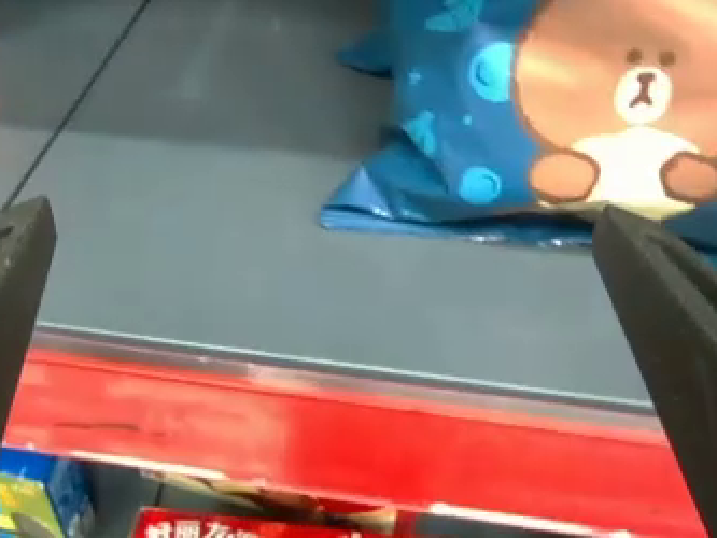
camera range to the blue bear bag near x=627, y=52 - 0.236 m
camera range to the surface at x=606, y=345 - 0.260 m
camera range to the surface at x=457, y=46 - 0.255 m
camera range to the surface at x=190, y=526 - 0.506 m
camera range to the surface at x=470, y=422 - 0.239 m
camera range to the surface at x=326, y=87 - 0.380 m
